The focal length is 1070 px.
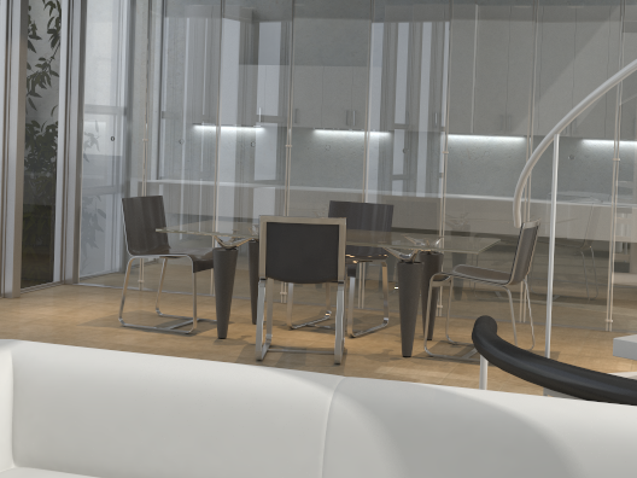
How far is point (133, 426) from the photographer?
10.8 feet

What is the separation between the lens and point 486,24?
27.4 ft

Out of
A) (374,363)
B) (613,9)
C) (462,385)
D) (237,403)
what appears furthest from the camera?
(613,9)

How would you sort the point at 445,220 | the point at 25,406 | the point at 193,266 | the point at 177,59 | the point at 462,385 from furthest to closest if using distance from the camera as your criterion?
the point at 177,59 → the point at 445,220 → the point at 193,266 → the point at 462,385 → the point at 25,406

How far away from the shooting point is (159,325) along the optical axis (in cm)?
789

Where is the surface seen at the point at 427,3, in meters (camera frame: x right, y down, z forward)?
(0.88, -1.89, 8.47)

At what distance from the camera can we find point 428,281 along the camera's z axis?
7039 millimetres

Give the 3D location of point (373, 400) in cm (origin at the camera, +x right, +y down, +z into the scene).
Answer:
(16, 46, 311)

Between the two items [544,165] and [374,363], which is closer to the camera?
[374,363]

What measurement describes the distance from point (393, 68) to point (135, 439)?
5.82 metres

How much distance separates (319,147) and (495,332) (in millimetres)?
4843

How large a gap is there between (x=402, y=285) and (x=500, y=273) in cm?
79

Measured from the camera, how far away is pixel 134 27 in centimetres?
931

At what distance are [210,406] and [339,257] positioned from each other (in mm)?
3502

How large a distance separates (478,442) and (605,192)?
5.54 m

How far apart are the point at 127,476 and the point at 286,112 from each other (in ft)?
19.3

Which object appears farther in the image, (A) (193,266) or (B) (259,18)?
(B) (259,18)

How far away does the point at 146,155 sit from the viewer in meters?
9.36

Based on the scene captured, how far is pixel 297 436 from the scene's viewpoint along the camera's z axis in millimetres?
3135

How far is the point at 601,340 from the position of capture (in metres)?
7.85

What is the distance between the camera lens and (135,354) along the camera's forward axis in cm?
346

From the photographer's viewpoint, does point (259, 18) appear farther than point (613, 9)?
Yes

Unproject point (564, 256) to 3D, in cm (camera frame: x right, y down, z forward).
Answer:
(191, 13, 832)
